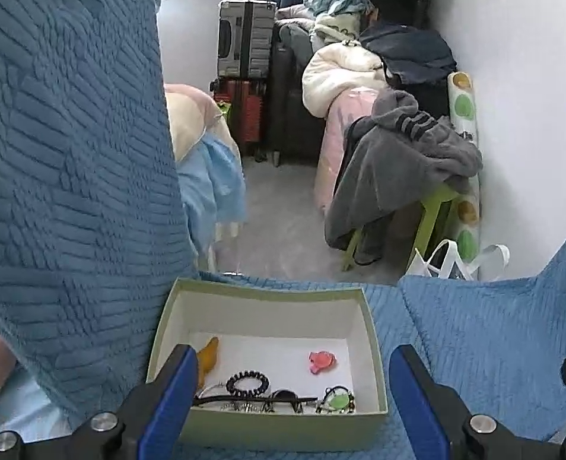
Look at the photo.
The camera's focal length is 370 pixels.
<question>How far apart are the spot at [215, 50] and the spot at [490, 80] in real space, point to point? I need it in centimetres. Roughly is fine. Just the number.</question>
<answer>168</answer>
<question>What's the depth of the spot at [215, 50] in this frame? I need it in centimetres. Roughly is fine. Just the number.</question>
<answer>210</answer>
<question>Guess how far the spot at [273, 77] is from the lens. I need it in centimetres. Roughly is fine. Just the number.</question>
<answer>163</answer>
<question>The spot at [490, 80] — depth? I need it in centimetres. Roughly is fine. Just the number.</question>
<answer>102</answer>
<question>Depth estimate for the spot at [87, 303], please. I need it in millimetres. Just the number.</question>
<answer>248</answer>
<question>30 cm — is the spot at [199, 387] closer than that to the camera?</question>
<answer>No</answer>
